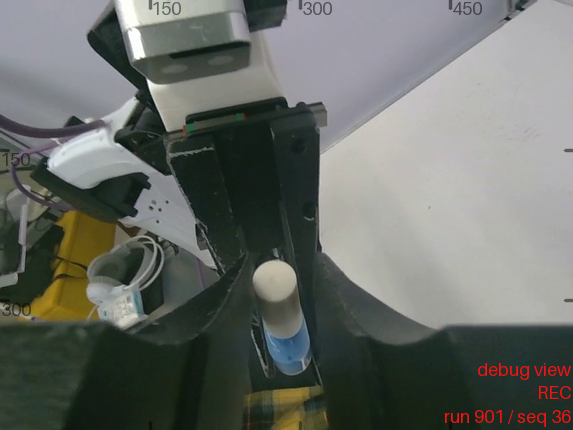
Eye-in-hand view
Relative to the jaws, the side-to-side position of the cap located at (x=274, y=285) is 3mm to the left.
